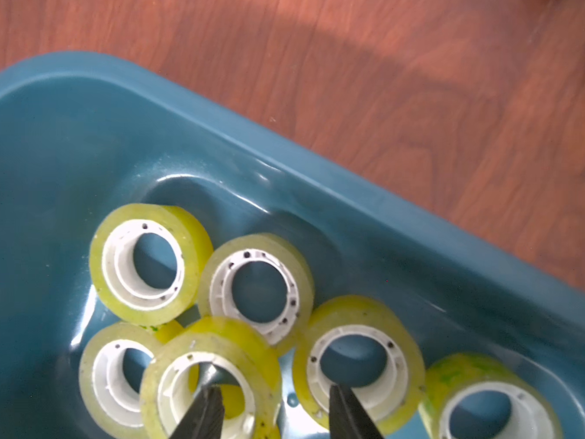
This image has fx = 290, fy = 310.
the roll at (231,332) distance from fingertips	2.9 centimeters
